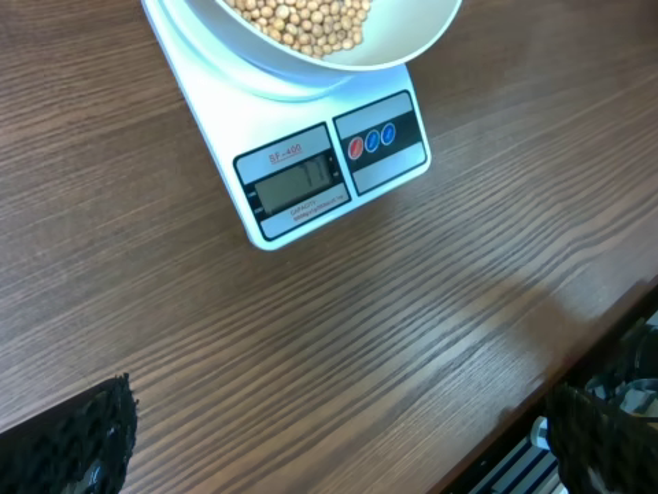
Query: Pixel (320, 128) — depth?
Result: 28.5 cm.
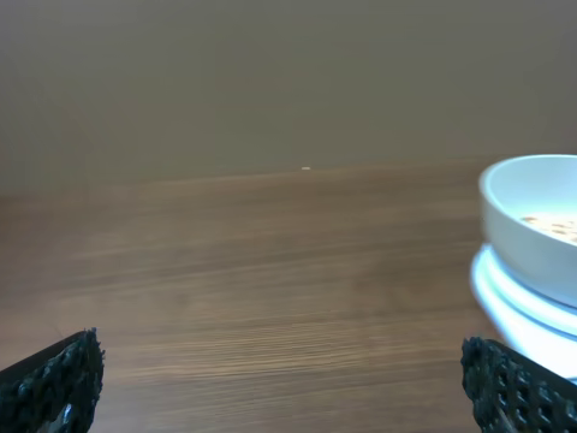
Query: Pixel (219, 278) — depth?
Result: 39.7 cm.
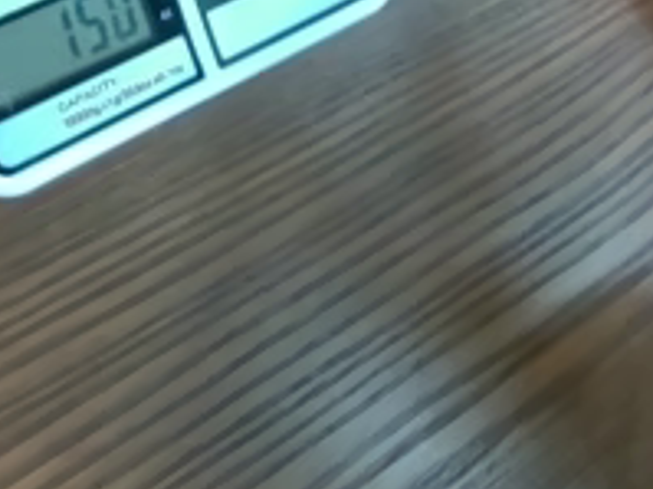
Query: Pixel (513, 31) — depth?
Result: 38.6 cm.
